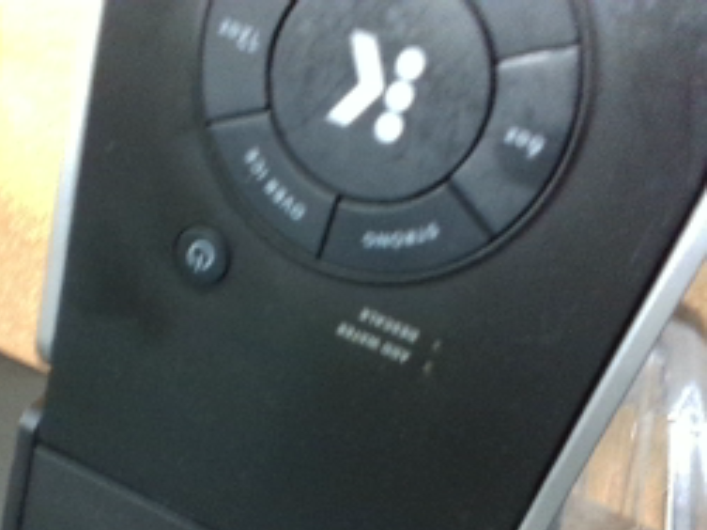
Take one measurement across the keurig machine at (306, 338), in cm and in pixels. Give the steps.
Physical size ≈ 12.9 cm
Edges: (40, 338), (654, 338)
Size in pixels = 654 − 40 = 614 px
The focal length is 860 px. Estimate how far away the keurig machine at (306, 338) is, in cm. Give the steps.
Distance = focal length × physical size ÷ size in pixels = 860 × 12.9 ÷ 614 = 18.1 cm
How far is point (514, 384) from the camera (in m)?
0.159
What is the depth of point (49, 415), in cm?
20.7
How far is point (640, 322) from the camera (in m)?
0.147
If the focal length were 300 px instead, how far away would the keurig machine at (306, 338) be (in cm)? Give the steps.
Distance = focal length × physical size ÷ size in pixels = 300 × 12.9 ÷ 614 = 6.3 cm
